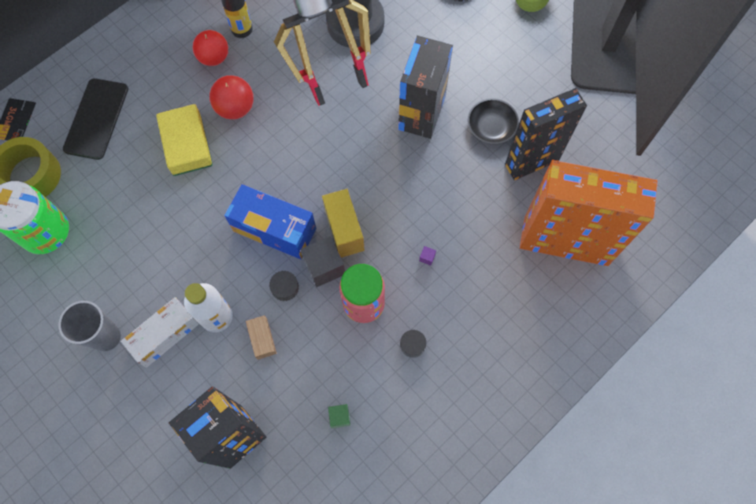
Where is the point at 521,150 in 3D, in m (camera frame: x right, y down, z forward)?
(0.237, -0.167, 1.176)

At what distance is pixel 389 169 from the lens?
127.7 cm

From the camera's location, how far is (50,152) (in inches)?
49.54

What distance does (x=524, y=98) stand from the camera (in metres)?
1.323

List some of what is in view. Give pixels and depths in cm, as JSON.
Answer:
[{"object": "cube", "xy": [339, 416], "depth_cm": 110.4}]

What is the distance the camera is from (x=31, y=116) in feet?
4.331

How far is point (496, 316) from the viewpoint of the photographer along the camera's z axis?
3.890 feet

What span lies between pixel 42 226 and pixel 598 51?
3.396ft

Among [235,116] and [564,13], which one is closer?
[235,116]

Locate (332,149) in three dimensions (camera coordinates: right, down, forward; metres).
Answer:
(-0.082, -0.186, 1.292)

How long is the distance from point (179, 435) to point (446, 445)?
1.372 ft

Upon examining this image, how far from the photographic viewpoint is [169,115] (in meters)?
1.276

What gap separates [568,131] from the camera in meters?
1.166

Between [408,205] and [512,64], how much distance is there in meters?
0.350

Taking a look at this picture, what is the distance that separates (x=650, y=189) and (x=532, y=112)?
0.211 metres

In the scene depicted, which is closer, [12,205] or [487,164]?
[12,205]

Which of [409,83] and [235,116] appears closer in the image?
[409,83]

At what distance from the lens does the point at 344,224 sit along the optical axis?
3.844 feet
